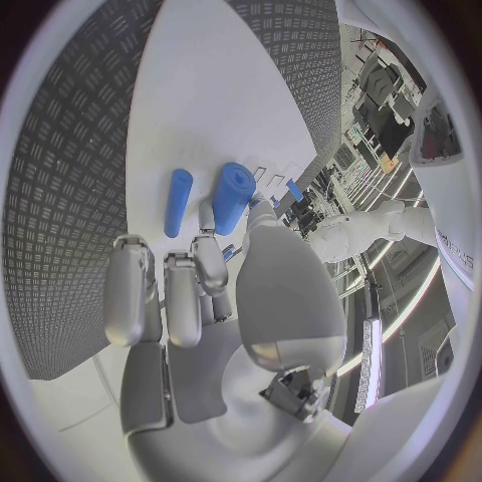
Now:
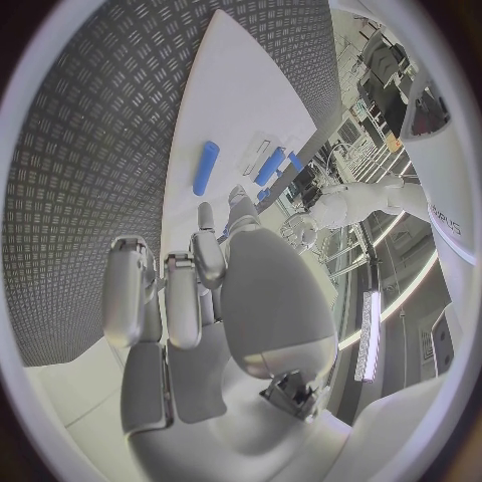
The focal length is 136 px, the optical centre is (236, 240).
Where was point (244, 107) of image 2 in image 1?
[230, 123]
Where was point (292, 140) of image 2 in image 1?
[291, 166]
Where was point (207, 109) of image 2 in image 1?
[171, 124]
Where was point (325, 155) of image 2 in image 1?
[323, 180]
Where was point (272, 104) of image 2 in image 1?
[269, 121]
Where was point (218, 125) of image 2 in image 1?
[192, 146]
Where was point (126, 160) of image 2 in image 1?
[67, 199]
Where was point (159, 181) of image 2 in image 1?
[118, 221]
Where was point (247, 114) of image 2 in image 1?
[235, 133]
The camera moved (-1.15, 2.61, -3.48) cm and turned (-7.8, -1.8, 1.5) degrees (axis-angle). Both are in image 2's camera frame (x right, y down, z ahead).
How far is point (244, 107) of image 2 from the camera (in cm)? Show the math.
Match in image 1: (230, 123)
Lens distortion: too large to triangulate
Depth ~ 10.8 cm
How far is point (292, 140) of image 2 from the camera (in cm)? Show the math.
Match in image 1: (291, 166)
Lens distortion: too large to triangulate
Depth ~ 24.3 cm
